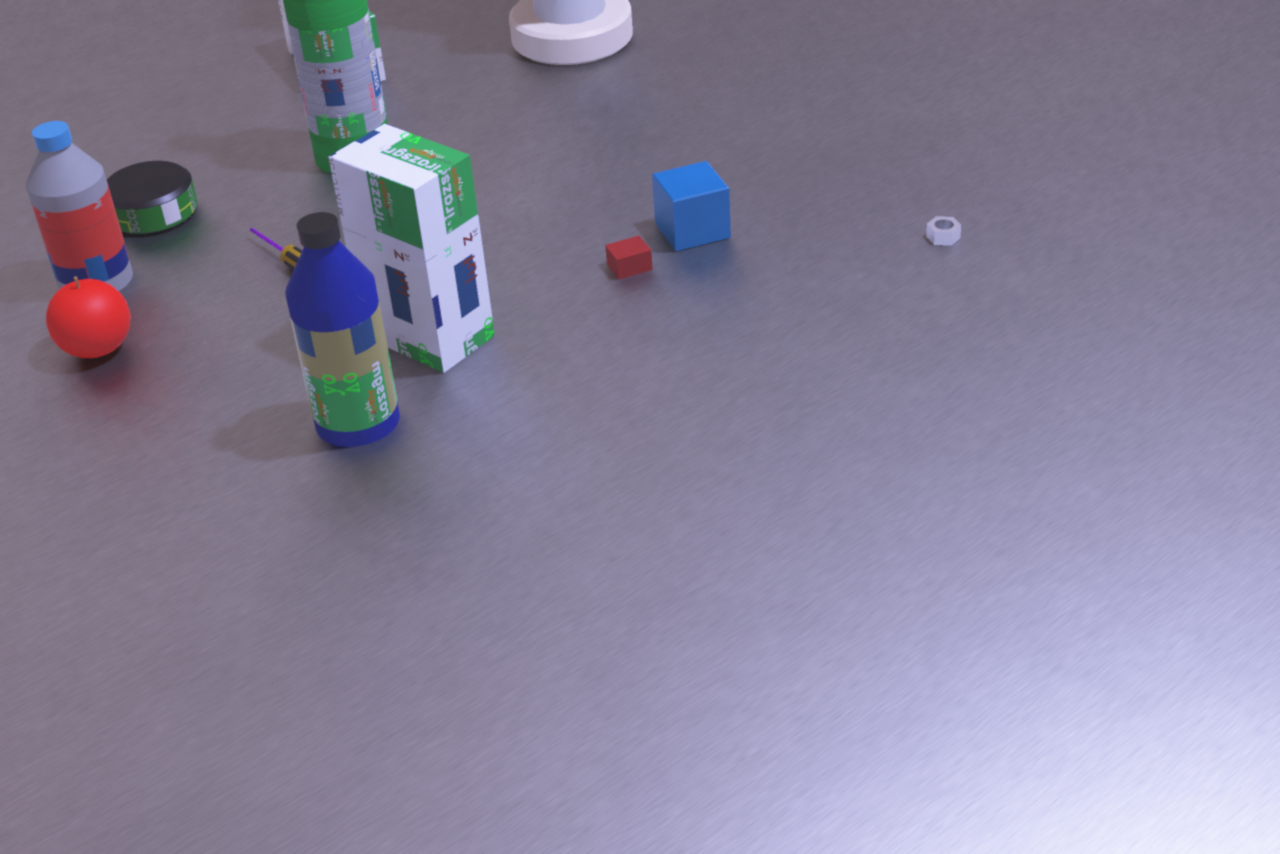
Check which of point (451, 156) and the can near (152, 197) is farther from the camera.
the can near (152, 197)
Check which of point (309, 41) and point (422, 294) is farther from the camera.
point (309, 41)
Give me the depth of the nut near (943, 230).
1.51 m
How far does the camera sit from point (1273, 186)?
1.56 m
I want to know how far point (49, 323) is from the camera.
1.43 m
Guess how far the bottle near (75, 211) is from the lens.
1.48 m
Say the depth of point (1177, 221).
1.53 m
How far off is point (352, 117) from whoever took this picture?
1.65 m
